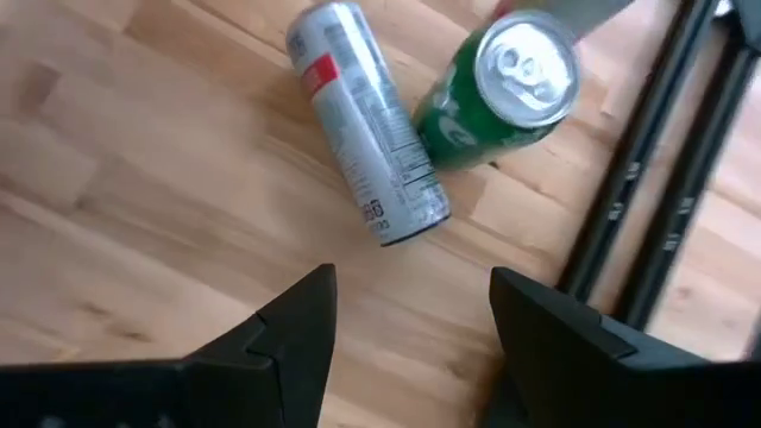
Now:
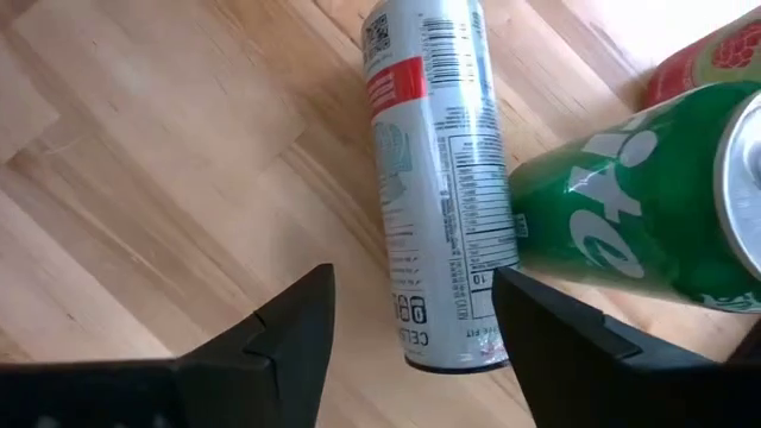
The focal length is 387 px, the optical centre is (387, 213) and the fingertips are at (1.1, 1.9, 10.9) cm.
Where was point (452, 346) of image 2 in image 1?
[403, 222]
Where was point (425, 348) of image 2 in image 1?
[388, 230]
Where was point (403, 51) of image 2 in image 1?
[316, 51]
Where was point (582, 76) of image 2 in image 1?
[447, 28]
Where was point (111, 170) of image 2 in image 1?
[145, 189]
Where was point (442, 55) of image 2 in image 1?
[342, 46]
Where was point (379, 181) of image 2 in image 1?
[327, 138]
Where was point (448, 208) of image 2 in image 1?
[375, 140]
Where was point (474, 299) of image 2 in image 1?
[407, 189]
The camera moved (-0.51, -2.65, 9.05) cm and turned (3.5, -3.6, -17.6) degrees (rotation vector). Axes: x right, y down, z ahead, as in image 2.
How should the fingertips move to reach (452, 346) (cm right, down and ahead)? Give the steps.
Match in image 1: (403, 222)
Lens distortion: small
Without the rotation = (403, 222) rotated by (-3.5, 3.6, 17.6) degrees = (420, 254)
Parallax in y = 254 − 346 = -92 px
Pixels from centre = 254 − 213 = 41 px
Depth = (focal length × move down − pixels from centre × move ahead) ÷ parallax = (387 × (-2.65) − 41 × 9.05) ÷ (-92) = (-1025.55 − 371.05) ÷ (-92) = -1396.6 ÷ (-92) = 15.2 cm
Right of the camera = (x − centre x) × depth ÷ focal length = (452 − 387) × 15.2 ÷ 387 = 2.6 cm
Down from the camera = (y − centre y) × depth ÷ focal length = (346 − 213) × 15.2 ÷ 387 = 5.2 cm
From the fingertips = (right, down, depth) − fingertips = (2.6, 5.2, 15.2) − (1.1, 1.9, 10.9) = (1.5, 3.3, 4.3) cm
Between the fingers? no
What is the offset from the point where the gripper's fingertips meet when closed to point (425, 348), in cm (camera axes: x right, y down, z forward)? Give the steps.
Match in image 1: (388, 230)
Lens distortion: small
Without the rotation = (388, 230) rotated by (-3.5, 3.6, 17.6) degrees = (403, 257)
Parallax in y = 257 − 348 = -91 px
Pixels from centre = 257 − 213 = 44 px
Depth = (focal length × move down − pixels from centre × move ahead) ÷ parallax = (387 × (-2.65) − 44 × 9.05) ÷ (-91) = (-1025.55 − 398.2) ÷ (-91) = -1423.75 ÷ (-91) = 15.6 cm
Right of the camera = (x − centre x) × depth ÷ focal length = (425 − 387) × 15.6 ÷ 387 = 1.5 cm
Down from the camera = (y − centre y) × depth ÷ focal length = (348 − 213) × 15.6 ÷ 387 = 5.4 cm
From the fingertips = (right, down, depth) − fingertips = (1.5, 5.4, 15.6) − (1.1, 1.9, 10.9) = (0.4, 3.5, 4.7) cm
Between the fingers? no
